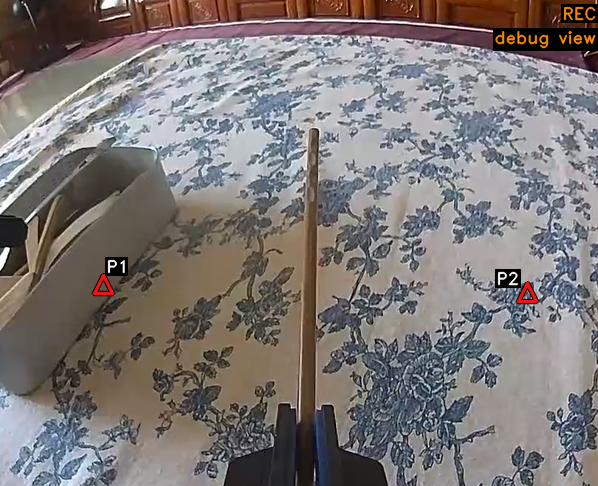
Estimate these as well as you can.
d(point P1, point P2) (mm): 284
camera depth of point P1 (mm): 295
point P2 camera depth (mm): 258
